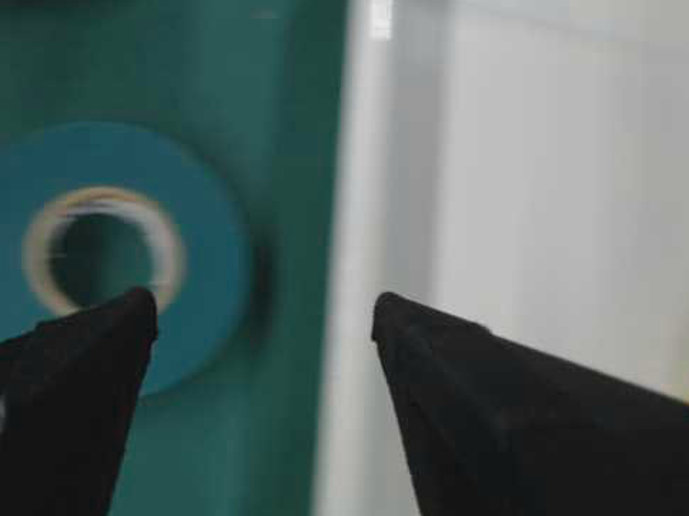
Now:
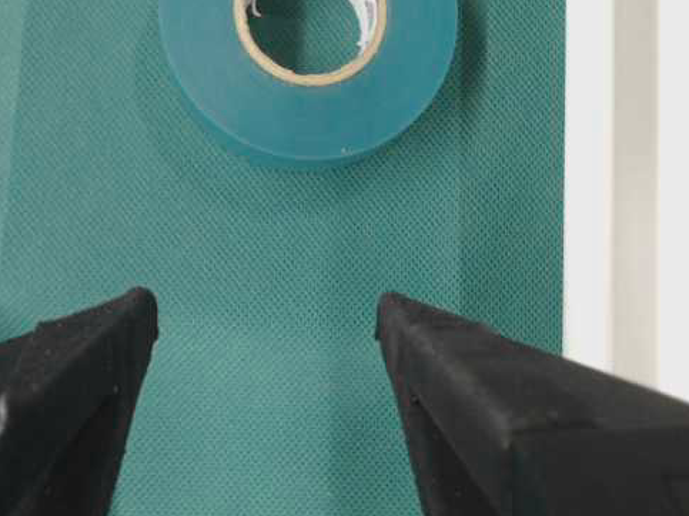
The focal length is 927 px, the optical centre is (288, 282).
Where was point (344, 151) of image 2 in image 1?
hidden
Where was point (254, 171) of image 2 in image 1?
hidden
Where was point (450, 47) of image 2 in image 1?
[235, 302]
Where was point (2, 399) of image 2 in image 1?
on the gripper
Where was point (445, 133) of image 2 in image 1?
[230, 373]
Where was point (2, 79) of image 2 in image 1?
out of view
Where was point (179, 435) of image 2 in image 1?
out of view
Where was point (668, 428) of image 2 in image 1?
on the gripper
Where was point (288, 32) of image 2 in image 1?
[90, 265]
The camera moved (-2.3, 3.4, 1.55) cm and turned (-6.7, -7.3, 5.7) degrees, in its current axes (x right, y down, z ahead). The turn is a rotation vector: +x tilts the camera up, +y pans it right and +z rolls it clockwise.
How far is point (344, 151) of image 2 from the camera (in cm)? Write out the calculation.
Match in image 1: hidden, so can't triangulate
Depth ≈ 21.9 cm
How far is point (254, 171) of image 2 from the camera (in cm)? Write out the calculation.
Match in image 1: hidden, so can't triangulate
Depth ≈ 23.5 cm
